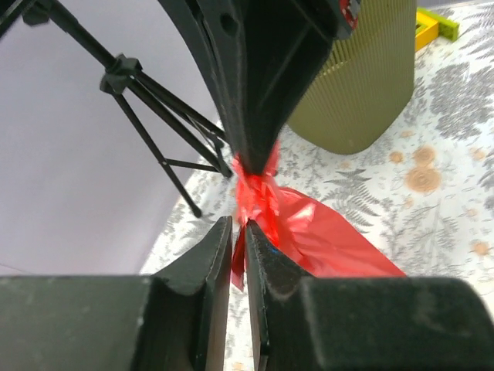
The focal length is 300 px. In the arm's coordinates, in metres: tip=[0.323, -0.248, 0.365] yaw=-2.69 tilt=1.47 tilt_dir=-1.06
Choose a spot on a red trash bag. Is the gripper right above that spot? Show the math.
Red trash bag: pixel (306, 229)
Going straight down, the gripper lands at: (368, 325)
Offset right in the image ≈ 0.021 m (as if seen from straight overhead; perspective puts the point's pixel left of the landing spot)
Offset up in the image ≈ 0.010 m
Image right, in the arm's axes = (cos(yaw), sin(yaw)) = (cos(-2.69), sin(-2.69)) = (-0.900, -0.436)
Image up, in the arm's axes = (-sin(yaw), cos(yaw)) = (0.436, -0.900)
Move = offset right · image right + offset up · image up = 0.021 · (-0.900, -0.436) + 0.010 · (0.436, -0.900) = (-0.015, -0.018) m
Goal = tip + move = (0.323, -0.248) + (-0.015, -0.018) = (0.308, -0.266) m
Length of the move = √((-0.015)² + (-0.018)²) = 0.023 m
Lined up (within 0.02 m)? 0.023 ≥ 0.02, so no
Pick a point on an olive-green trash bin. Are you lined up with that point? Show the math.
Olive-green trash bin: pixel (363, 88)
Going straight down, the gripper lands at: (368, 325)
Offset right in the image ≈ 0.077 m
Offset up in the image ≈ 0.275 m
Image right, in the arm's axes = (cos(yaw), sin(yaw)) = (cos(-2.69), sin(-2.69)) = (-0.900, -0.436)
Image up, in the arm's axes = (-sin(yaw), cos(yaw)) = (0.436, -0.900)
Move = offset right · image right + offset up · image up = 0.077 · (-0.900, -0.436) + 0.275 · (0.436, -0.900) = (0.051, -0.281) m
Goal = tip + move = (0.323, -0.248) + (0.051, -0.281) = (0.374, -0.529) m
Length of the move = √(0.051² + (-0.281)²) = 0.286 m
Lined up (within 0.02 m)? 0.286 ≥ 0.02, so no
